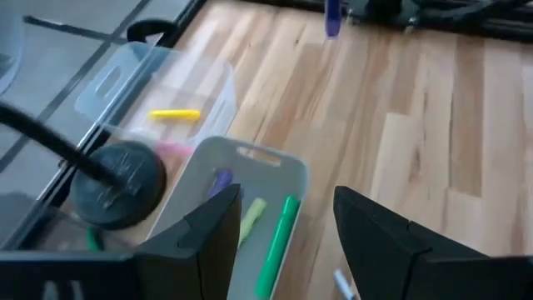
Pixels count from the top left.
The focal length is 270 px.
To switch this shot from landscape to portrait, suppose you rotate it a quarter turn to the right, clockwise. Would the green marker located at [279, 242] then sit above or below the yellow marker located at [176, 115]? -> Below
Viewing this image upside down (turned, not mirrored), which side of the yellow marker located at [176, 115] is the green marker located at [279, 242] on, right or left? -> Left
